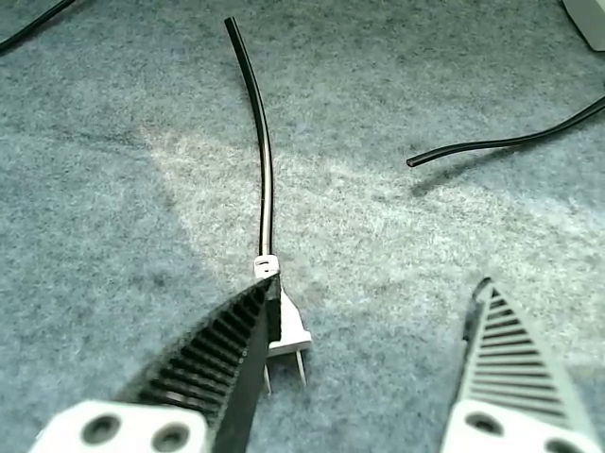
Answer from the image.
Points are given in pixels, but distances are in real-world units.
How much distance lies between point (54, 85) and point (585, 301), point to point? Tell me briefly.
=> The 3D distance between point (54, 85) and point (585, 301) comes to 0.263m.
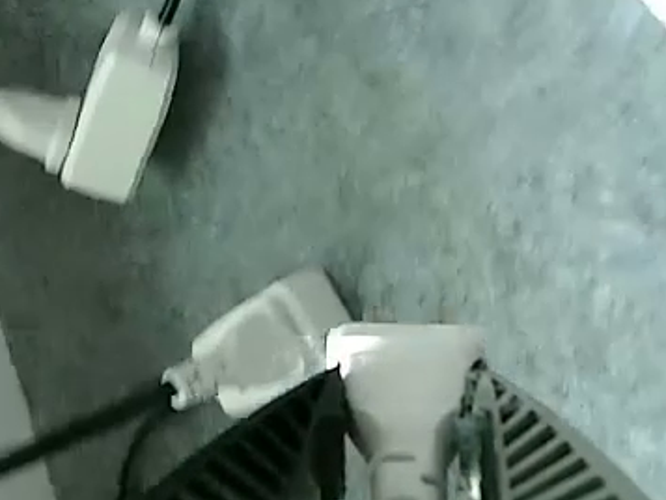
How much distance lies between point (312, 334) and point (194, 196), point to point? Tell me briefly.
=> The 3D distance between point (312, 334) and point (194, 196) comes to 0.064m.
